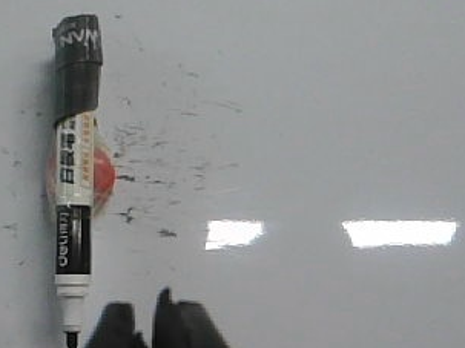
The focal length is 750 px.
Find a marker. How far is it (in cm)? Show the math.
Position in the image: (75, 34)
Edges: (77, 16), (80, 330)
Size in the image = √((80 − 77)² + (330 − 16)²) = 314 px
Actual size ≈ 13.0 cm
Distance from the camera = focal length × actual size ÷ size in the image = 750 × 13.0 ÷ 314 = 31.1 cm
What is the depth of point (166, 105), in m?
0.34
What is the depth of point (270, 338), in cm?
32.7
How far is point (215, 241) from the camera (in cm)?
33.1
